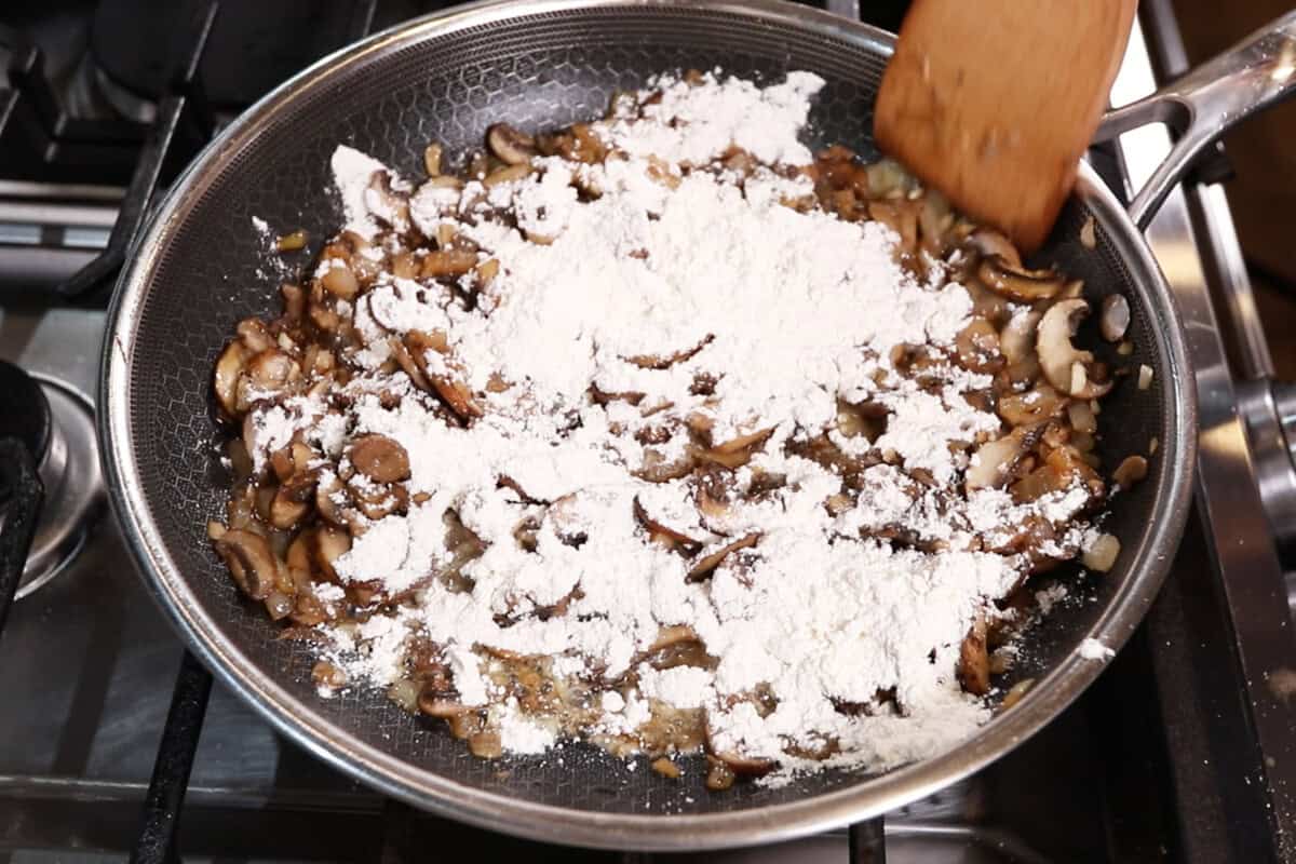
Query: Along whichever side is longest, how long is the browned mushroom slice @ (1065, 354) (mm)?
Result: 28
